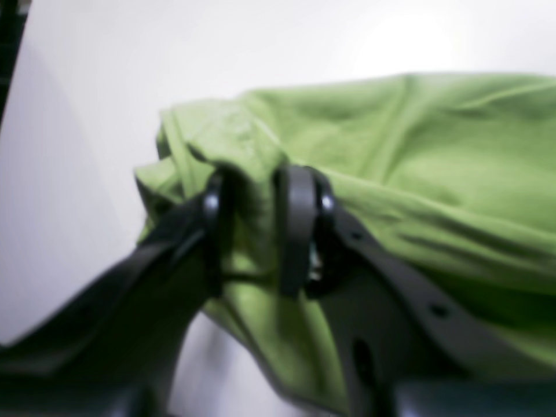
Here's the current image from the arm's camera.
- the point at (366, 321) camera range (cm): 7.6
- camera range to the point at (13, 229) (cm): 19.9
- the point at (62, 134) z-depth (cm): 19.7
